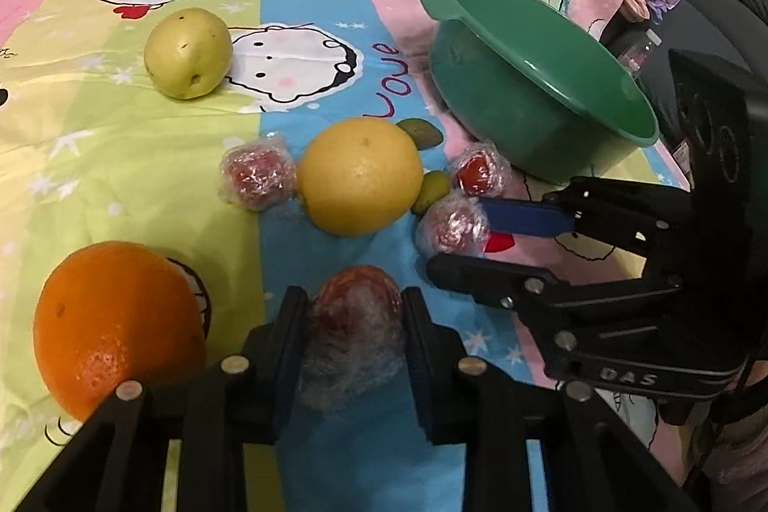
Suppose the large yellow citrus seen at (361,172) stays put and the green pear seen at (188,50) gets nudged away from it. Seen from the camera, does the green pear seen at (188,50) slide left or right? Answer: left
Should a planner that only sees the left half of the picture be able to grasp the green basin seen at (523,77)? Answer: no
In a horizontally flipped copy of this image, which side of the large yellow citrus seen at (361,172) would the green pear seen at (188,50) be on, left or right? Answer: right
